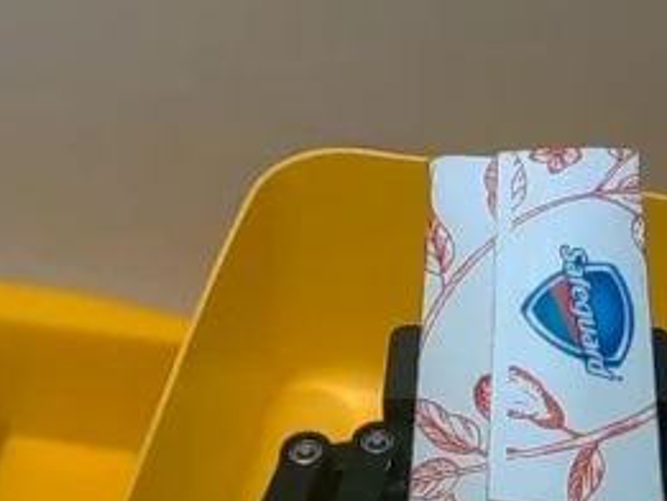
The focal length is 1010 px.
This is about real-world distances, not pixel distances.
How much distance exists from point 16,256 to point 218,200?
99 millimetres

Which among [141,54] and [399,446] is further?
[141,54]

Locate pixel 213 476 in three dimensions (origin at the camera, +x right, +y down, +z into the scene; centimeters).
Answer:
(-3.7, 7.2, 33.7)

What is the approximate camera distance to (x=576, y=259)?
15.0cm

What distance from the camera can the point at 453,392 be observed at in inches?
5.83

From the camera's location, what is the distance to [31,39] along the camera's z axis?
1.150 feet

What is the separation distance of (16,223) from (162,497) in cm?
17.4

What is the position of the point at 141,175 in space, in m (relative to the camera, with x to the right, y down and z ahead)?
(-0.070, -0.029, 0.385)

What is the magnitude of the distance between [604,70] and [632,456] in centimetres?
19.6

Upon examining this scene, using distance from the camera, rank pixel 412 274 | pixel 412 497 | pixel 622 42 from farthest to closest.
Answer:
pixel 412 274 > pixel 622 42 > pixel 412 497

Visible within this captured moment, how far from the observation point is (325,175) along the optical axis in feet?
1.162

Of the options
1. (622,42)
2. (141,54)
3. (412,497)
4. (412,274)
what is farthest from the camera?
(412,274)

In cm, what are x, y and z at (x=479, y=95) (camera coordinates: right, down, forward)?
(4.9, -5.1, 32.9)

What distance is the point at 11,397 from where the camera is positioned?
0.386m

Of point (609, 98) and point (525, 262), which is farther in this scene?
point (609, 98)

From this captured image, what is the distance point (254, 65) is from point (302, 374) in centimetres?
13.8

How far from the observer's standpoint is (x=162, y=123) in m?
0.366

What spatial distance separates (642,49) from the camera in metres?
0.302

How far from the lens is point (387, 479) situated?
150 millimetres

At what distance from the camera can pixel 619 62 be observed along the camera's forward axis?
0.307 m

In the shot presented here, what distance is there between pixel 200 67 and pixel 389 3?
72 mm

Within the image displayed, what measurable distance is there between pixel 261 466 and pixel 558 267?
266 millimetres

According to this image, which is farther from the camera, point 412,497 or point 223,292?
point 223,292
